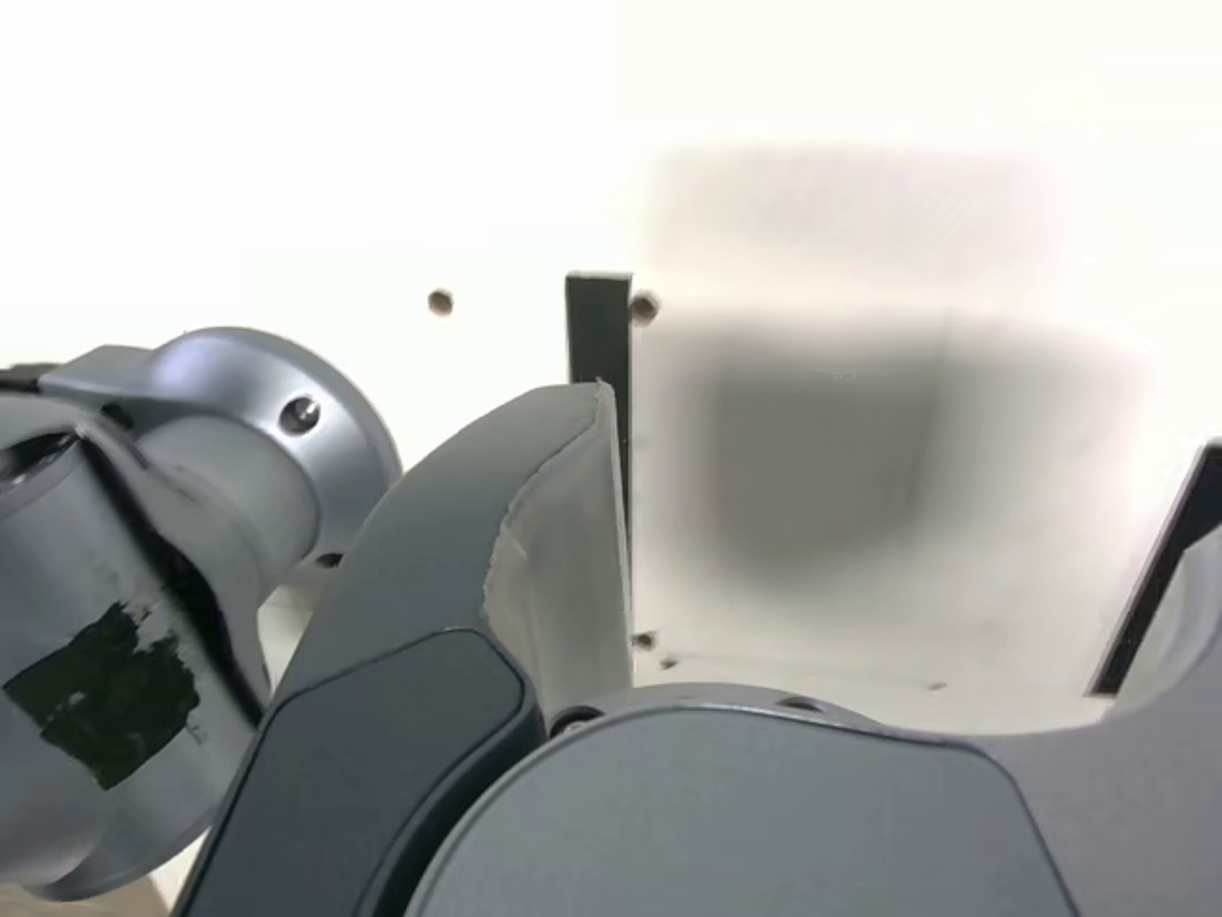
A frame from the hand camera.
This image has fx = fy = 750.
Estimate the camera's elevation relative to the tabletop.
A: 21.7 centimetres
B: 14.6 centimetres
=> A
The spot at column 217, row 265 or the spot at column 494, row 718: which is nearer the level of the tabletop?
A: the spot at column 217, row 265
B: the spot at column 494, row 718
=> A
